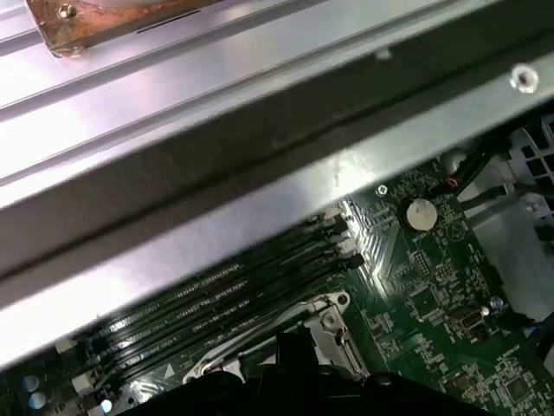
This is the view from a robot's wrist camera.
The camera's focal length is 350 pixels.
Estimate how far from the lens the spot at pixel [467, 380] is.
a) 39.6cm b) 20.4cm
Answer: b)
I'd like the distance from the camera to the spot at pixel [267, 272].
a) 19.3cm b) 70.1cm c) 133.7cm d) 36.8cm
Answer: a)
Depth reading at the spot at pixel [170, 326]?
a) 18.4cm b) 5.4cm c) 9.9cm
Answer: a)
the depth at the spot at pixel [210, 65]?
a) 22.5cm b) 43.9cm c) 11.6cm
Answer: a)
